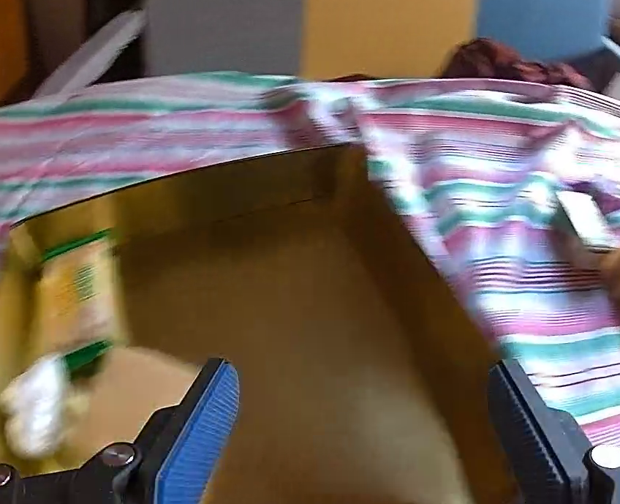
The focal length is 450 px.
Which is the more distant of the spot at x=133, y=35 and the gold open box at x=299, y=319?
the spot at x=133, y=35
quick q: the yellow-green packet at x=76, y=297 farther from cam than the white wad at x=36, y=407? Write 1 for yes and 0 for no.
1
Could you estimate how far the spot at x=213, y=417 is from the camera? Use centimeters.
9.9cm
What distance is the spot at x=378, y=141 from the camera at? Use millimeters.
436mm
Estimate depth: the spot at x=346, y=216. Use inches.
13.8in
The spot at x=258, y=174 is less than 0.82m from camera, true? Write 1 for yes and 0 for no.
1
